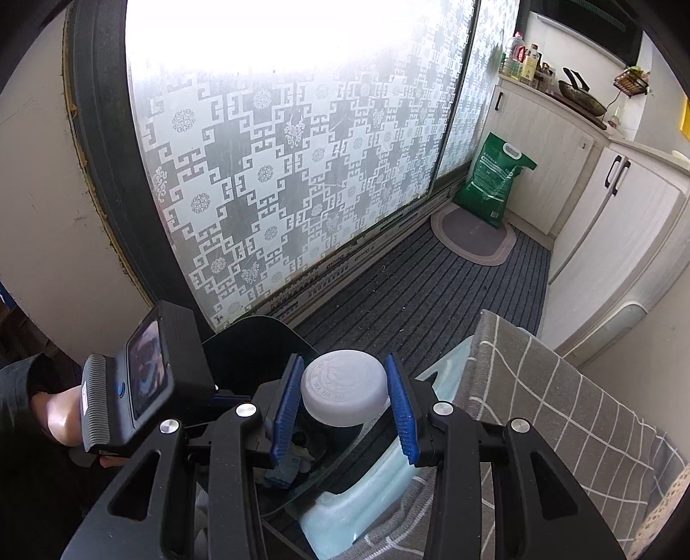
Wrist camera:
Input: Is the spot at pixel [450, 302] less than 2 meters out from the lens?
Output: Yes.
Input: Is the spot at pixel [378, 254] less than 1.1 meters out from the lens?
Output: Yes.
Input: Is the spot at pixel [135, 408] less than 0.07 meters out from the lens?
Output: No.
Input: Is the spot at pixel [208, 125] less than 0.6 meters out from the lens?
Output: Yes.
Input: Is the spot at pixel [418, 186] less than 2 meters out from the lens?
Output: Yes.
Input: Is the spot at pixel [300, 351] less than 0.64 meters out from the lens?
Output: Yes.
